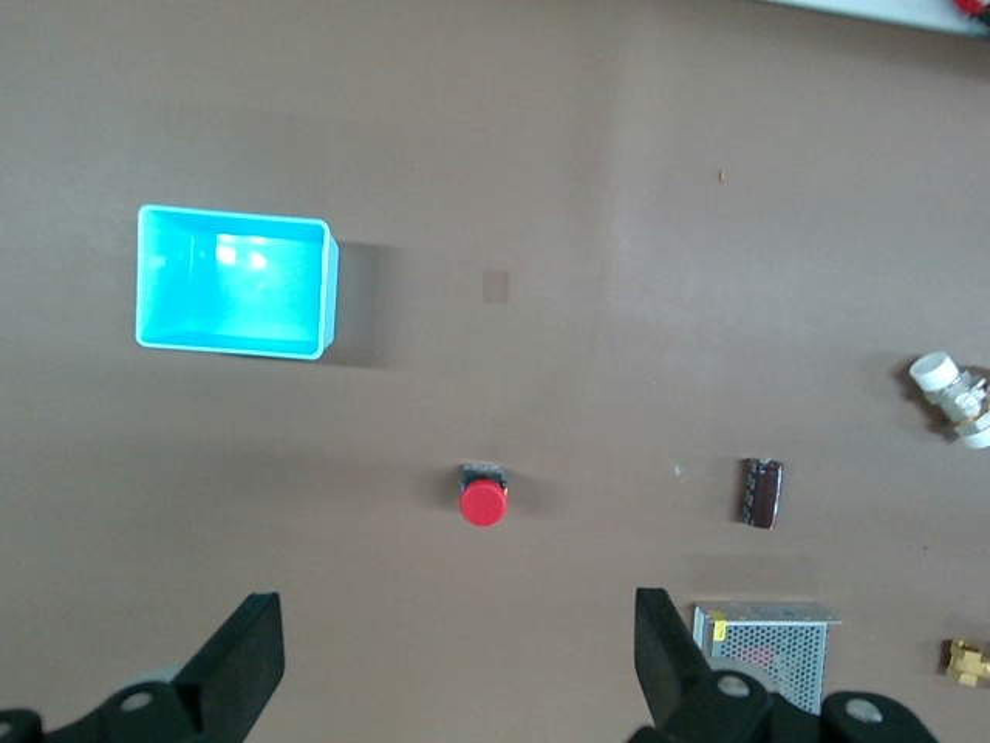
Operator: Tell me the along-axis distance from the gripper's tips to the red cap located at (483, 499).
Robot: 31.9 centimeters
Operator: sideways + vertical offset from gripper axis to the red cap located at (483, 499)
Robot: 0.4 centimeters left and 6.4 centimeters down
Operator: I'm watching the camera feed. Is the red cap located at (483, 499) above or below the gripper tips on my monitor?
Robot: above
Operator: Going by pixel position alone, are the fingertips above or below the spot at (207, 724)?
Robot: above
